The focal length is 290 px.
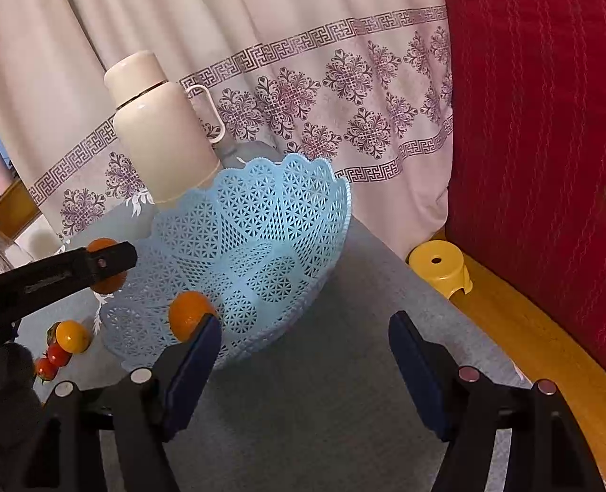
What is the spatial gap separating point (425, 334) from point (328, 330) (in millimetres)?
60

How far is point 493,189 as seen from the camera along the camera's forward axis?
0.792 metres

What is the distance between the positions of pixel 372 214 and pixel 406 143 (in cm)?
24.4

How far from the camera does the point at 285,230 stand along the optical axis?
0.258 meters

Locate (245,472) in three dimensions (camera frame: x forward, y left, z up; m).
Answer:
(0.117, 0.030, -0.119)

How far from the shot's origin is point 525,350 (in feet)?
2.252

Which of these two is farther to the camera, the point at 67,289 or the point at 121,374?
the point at 121,374

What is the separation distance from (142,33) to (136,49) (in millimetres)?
40

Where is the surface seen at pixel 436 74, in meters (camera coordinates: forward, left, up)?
(0.739, -0.426, 0.546)

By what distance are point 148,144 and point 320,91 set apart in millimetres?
484

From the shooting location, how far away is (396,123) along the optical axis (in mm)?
753

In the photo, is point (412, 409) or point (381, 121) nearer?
point (412, 409)

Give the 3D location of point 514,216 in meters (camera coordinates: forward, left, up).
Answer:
(0.744, -0.672, 0.090)

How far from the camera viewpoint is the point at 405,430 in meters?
0.112

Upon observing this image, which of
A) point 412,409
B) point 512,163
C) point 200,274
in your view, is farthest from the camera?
point 512,163

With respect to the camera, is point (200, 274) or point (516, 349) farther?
point (516, 349)

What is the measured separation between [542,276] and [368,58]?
33.05 inches

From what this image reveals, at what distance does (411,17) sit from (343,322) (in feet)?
2.765

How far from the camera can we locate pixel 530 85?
50.1 cm

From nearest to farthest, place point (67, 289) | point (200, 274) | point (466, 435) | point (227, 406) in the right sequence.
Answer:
1. point (466, 435)
2. point (67, 289)
3. point (227, 406)
4. point (200, 274)

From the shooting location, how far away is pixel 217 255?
0.276 metres

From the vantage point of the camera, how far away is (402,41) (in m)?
0.619

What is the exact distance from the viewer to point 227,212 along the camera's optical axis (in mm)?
287
